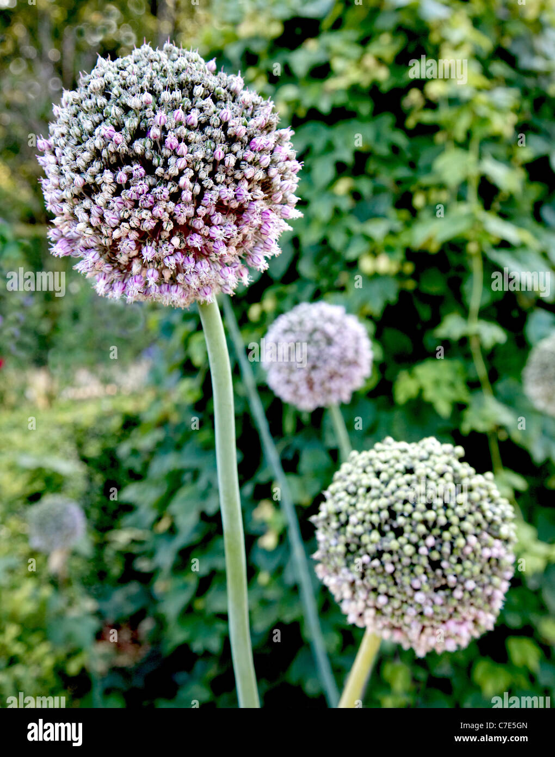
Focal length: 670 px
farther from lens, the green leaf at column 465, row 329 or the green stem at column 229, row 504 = the green leaf
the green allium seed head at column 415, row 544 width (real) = 8.4 cm
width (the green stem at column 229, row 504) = 0.8 cm
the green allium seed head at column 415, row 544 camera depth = 28.6 cm
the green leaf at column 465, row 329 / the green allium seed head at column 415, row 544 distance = 35.1 cm
